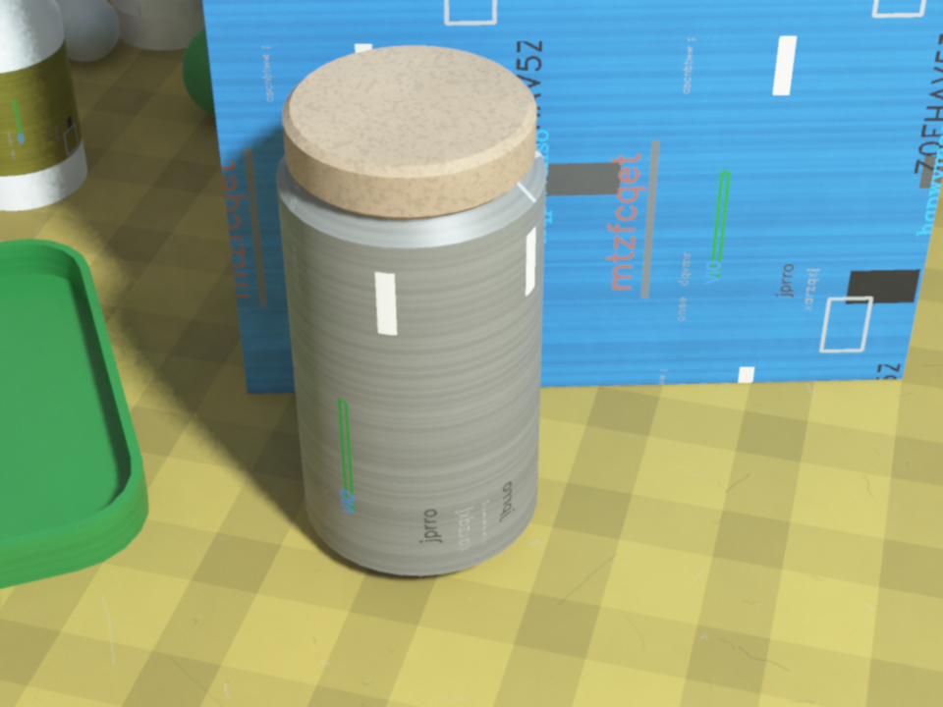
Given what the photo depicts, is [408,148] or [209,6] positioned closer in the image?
[408,148]

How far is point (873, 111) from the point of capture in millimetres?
486

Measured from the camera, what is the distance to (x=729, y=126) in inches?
19.19

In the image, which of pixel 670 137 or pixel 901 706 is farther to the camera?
pixel 670 137

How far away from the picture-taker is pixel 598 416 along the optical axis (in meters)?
0.535

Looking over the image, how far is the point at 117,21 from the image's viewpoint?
71.2 cm

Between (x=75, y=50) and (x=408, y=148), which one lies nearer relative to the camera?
(x=408, y=148)

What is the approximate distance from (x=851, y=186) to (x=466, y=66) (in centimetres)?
13.6

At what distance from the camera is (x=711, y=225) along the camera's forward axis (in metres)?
0.509

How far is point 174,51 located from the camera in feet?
2.385

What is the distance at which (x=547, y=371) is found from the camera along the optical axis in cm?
54.2

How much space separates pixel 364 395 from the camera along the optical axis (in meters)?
0.435

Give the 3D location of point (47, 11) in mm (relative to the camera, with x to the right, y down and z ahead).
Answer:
(-151, -122, 601)

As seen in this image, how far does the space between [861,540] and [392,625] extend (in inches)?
5.49

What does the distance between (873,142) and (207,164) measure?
0.274 m

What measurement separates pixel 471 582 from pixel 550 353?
0.299 ft

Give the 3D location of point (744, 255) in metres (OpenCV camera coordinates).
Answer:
(0.083, -0.030, 0.516)
